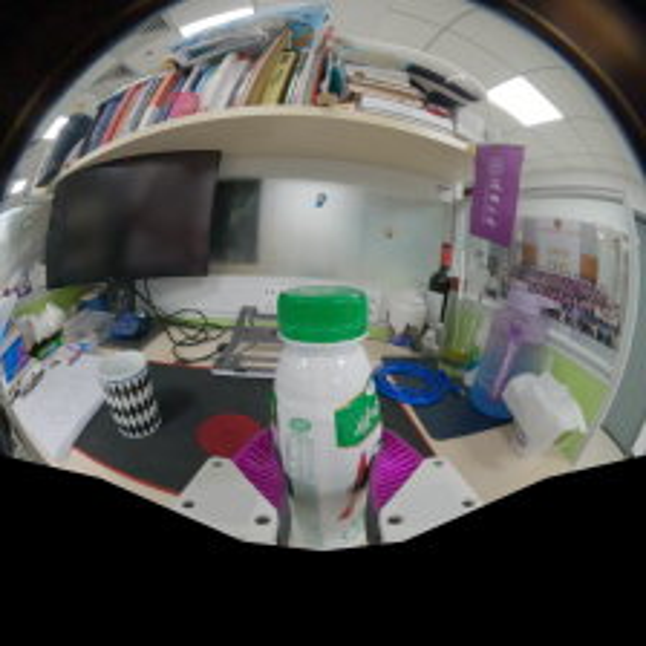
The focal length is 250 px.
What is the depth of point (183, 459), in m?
0.229
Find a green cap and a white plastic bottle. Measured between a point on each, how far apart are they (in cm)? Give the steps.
Green cap: pixel (307, 315), depth ~ 8.7 cm
White plastic bottle: pixel (327, 410), depth ~ 9.0 cm
Offset in the image plane ~ 3.6 cm
Depth offset = 9.0 - 8.7 = 0.3 cm
Total distance = sqrt(offset in the image plane**2 + depth offset**2) = sqrt(3.6**2 + 0.3**2) = 3.6 cm
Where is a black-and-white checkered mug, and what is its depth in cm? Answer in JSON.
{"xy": [125, 379], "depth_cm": 21.5}
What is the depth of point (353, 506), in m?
0.105
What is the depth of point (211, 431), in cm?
28.8
